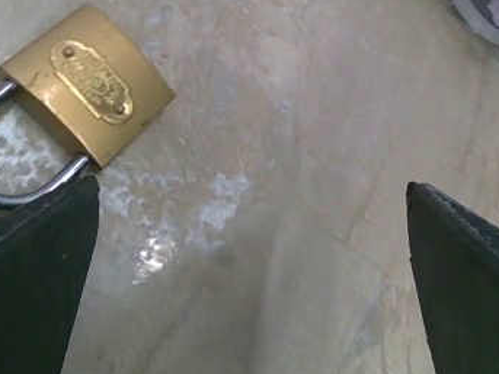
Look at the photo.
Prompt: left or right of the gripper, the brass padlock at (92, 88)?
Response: For alignment with the brass padlock at (92, 88), the direction of travel is left.

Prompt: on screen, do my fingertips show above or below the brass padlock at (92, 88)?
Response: The fingertips appear below the brass padlock at (92, 88) in the camera image.

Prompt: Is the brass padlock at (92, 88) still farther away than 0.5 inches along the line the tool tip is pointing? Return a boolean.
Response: True

